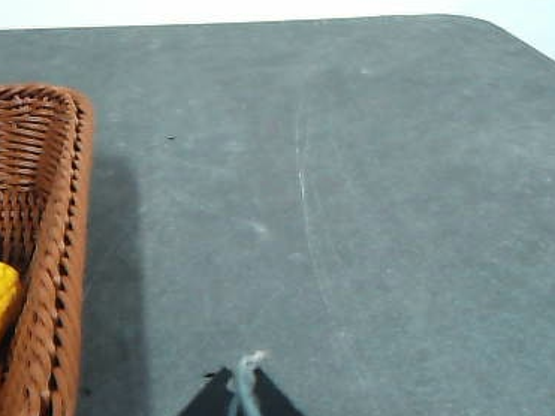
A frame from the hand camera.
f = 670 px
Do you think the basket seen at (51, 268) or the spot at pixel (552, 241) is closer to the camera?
The basket seen at (51, 268).

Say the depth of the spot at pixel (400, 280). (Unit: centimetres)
35.4 centimetres.

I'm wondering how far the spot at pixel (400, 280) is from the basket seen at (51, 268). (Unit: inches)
7.2 inches.

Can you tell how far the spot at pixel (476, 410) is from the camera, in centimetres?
27.9 centimetres.

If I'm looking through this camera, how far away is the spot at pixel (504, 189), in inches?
17.4 inches.

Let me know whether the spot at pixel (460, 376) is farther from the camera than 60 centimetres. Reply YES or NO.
NO.

